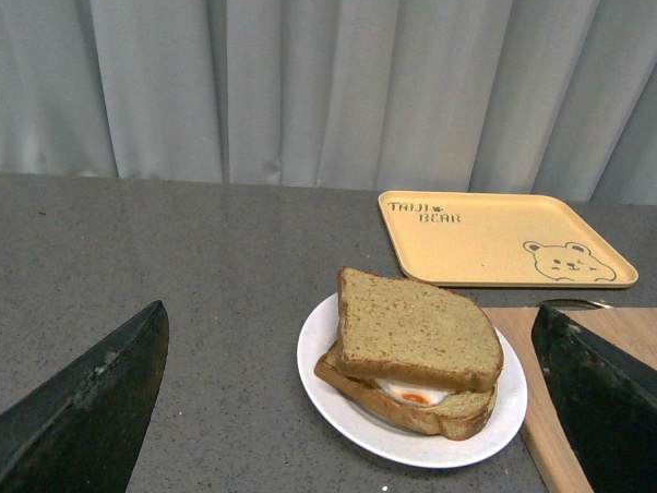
From the end effector fingertips to the plate at (x=398, y=444) it is 27.2 centimetres.
